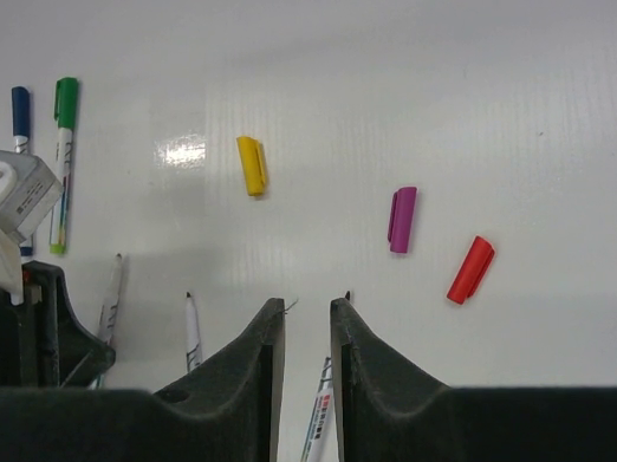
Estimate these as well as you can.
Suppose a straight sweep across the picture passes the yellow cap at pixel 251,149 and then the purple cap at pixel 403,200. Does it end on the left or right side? right
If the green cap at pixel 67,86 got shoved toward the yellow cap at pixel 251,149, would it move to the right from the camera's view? yes
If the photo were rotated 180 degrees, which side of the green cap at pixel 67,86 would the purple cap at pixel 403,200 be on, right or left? left
